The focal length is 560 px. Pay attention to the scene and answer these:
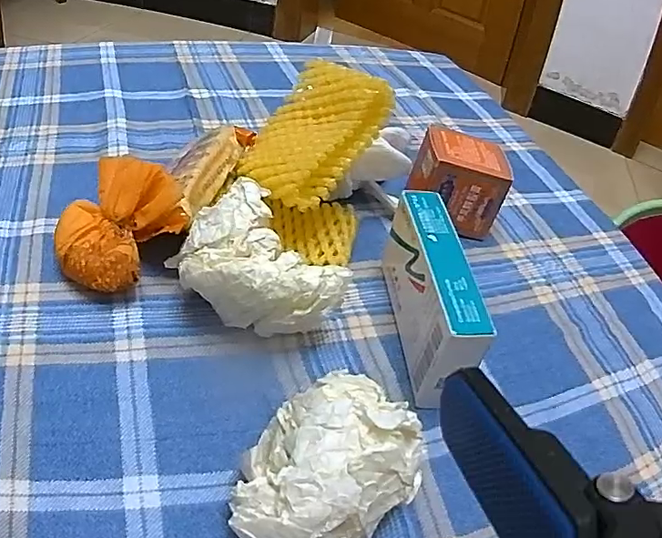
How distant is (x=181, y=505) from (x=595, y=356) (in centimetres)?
21.6

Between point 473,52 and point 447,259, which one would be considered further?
point 473,52

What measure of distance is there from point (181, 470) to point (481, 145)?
0.242 m

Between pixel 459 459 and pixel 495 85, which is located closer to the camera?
pixel 459 459

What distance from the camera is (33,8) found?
1.922 metres

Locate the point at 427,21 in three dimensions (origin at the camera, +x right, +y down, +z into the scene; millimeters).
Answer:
(419, -959, 2054)

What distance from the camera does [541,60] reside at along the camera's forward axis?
1.739 meters

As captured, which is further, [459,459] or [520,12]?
[520,12]

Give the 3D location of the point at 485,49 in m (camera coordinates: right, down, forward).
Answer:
(0.627, -0.811, 1.984)

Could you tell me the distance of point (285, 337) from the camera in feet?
0.813

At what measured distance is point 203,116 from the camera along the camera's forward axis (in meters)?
0.375

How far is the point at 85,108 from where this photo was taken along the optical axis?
0.358m

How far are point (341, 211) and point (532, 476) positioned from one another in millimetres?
219

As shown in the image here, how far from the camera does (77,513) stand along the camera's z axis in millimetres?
168

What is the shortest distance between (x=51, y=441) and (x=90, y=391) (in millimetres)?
27

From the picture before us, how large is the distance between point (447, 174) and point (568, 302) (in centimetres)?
10.2

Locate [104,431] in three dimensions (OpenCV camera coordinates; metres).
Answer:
(-0.083, 0.064, 0.194)

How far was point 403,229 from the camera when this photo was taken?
260mm

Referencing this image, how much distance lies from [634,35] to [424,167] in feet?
5.769

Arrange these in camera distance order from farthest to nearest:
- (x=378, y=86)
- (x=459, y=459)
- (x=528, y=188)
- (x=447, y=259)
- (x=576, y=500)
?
(x=528, y=188), (x=378, y=86), (x=447, y=259), (x=459, y=459), (x=576, y=500)

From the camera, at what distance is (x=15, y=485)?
16.8 centimetres

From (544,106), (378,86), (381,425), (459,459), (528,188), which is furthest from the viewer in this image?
(544,106)

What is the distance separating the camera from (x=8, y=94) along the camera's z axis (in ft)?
1.167
